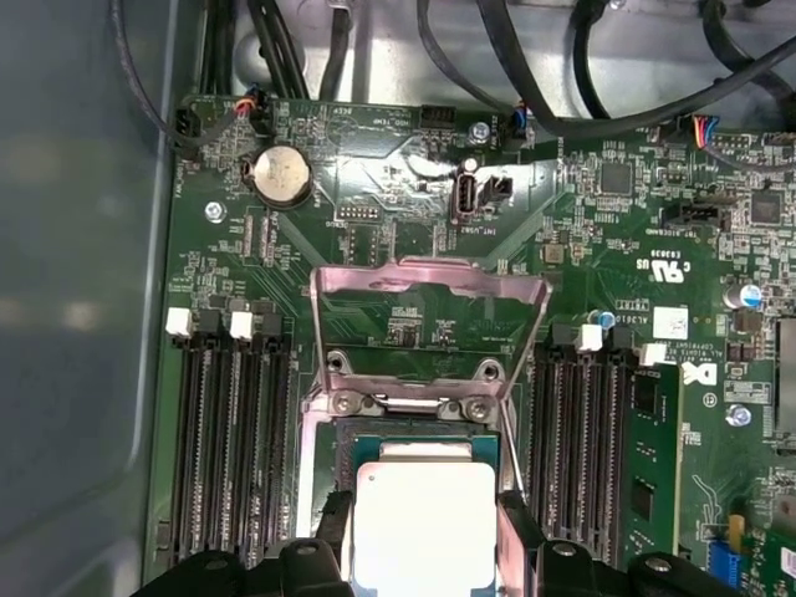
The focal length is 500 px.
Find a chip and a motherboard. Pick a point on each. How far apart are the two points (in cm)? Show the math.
Chip: at (617, 174), depth ~ 18.2 cm
Motherboard: at (651, 251), depth ~ 18.2 cm
Offset across the image ~ 3.1 cm
Depth offset = 18.2 - 18.2 = 0.0 cm
Straight-line distance = sqrt(offset across the image**2 + depth offset**2) = sqrt(3.1**2 + 0.0**2) = 3.1 cm
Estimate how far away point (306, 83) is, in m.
0.20
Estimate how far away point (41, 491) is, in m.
0.12
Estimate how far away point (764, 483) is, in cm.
17.9
